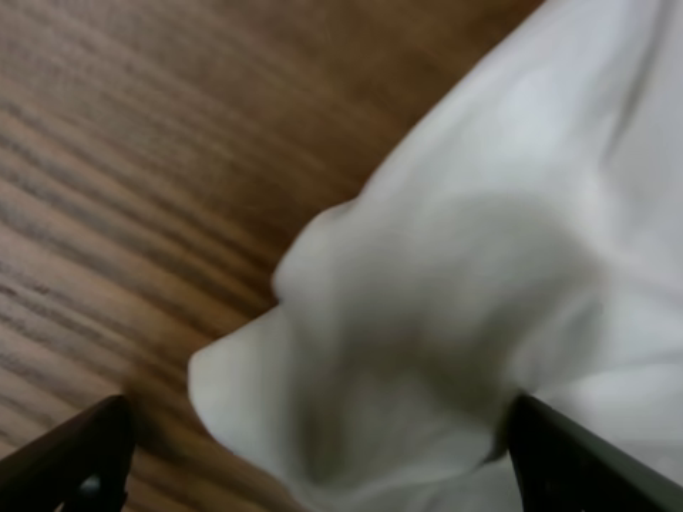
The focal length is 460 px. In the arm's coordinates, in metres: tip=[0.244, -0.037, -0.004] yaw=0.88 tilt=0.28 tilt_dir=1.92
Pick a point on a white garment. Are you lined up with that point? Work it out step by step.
White garment: at (544, 262)
Going straight down, the gripper lands at: (319, 413)
Offset right in the image ≈ 0.048 m
Offset up in the image ≈ 0.031 m
Image right, in the arm's axes = (cos(yaw), sin(yaw)) = (cos(0.88), sin(0.88)) = (0.637, 0.771)
Image up, in the arm's axes = (-sin(yaw), cos(yaw)) = (-0.771, 0.637)
Move = offset right × image right + offset up × image up = 0.048 × (0.637, 0.771) + 0.031 × (-0.771, 0.637) = (0.007, 0.057) m
Target = tip + move = (0.244, -0.037) + (0.007, 0.057) = (0.251, 0.020) m
Distance to move = √(0.007² + 0.057²) = 0.057 m
Lined up (within 0.02 m)? 0.057 ≥ 0.02, so no
